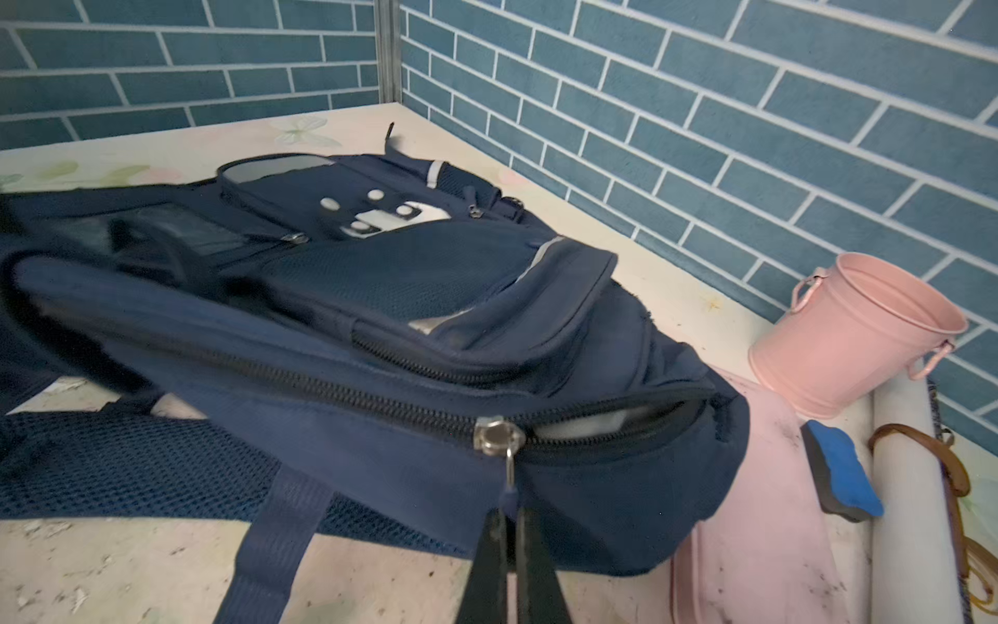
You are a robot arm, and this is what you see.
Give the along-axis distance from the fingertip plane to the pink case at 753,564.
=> 6.3 cm
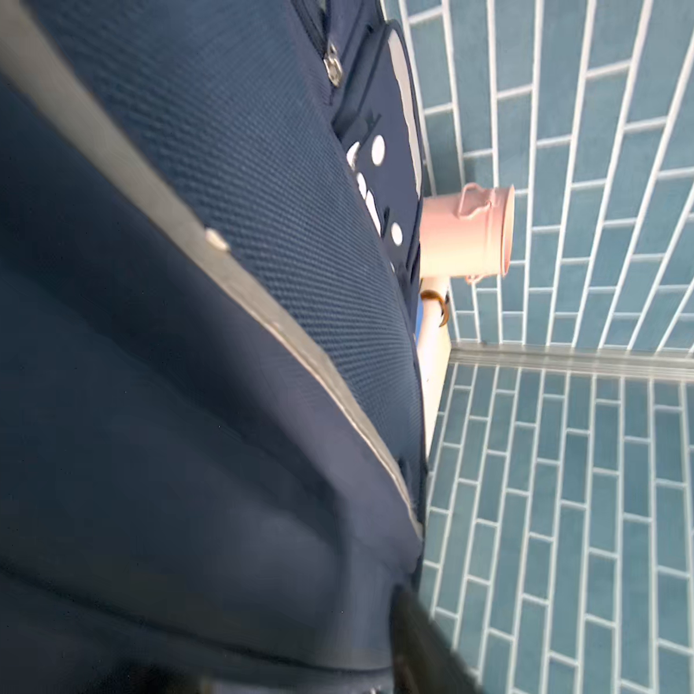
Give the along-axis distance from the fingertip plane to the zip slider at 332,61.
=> 16.0 cm
